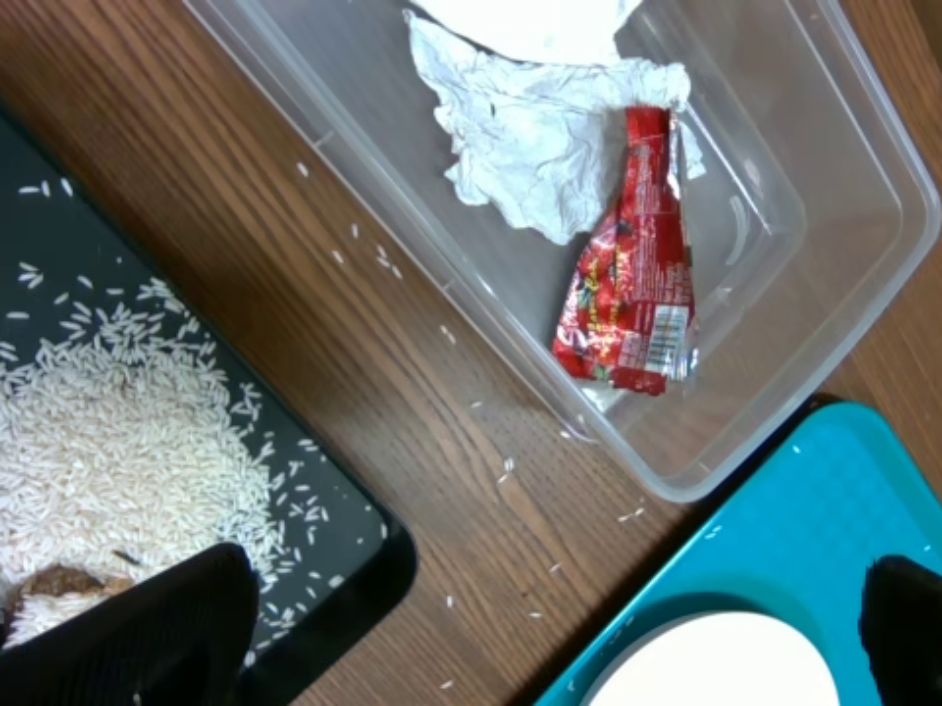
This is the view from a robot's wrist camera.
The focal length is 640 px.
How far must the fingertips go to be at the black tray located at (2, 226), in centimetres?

27

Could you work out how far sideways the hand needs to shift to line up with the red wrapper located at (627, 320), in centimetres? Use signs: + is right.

3

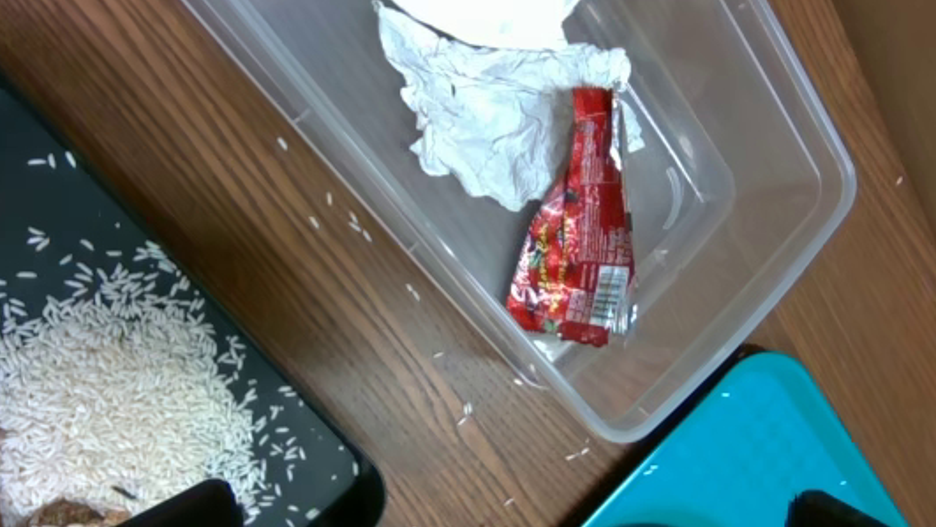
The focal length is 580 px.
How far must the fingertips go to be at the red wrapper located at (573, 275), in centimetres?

23

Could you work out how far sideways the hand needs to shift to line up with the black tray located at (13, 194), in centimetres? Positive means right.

-22

